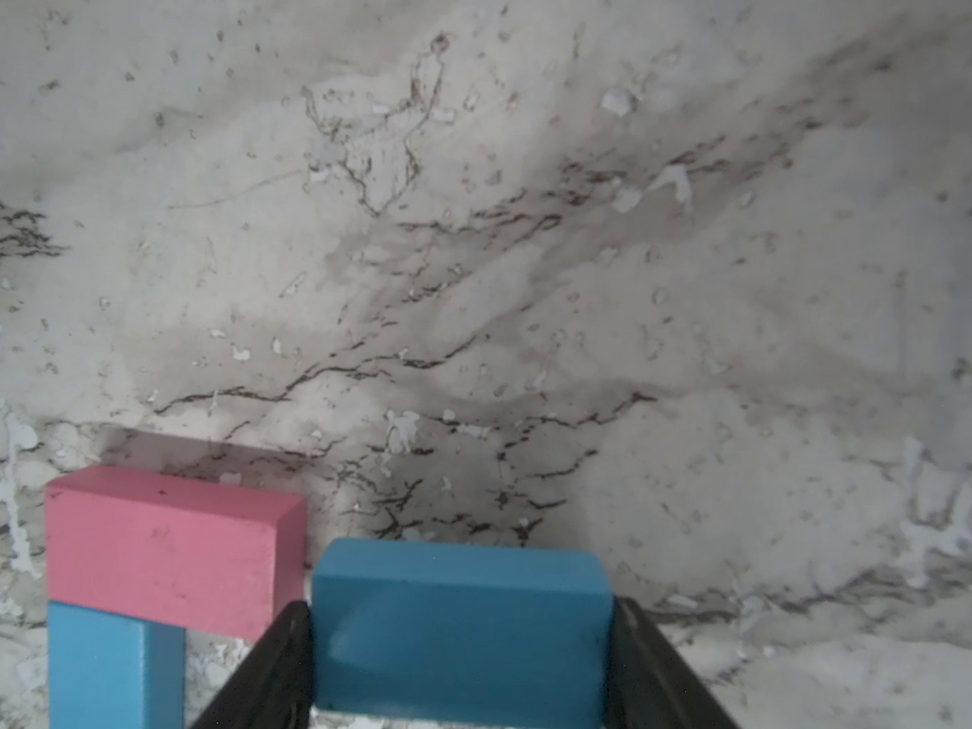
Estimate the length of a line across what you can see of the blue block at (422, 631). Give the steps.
True span ~ 5.6 cm
Endpoints: (313, 624), (607, 643)
Span in the image = sqrt((607 - 313)**2 + (643 - 624)**2) = 295 px
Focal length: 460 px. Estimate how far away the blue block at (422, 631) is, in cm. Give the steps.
Depth = focal length * true span / span in the image = 460 * 5.6 / 295 = 8.7 cm
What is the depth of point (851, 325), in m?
0.096
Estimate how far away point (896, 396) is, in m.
0.096
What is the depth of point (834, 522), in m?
0.101
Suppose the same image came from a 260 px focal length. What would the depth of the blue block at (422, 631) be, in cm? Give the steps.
Depth = focal length * true span / span in the image = 260 * 5.6 / 295 = 4.9 cm
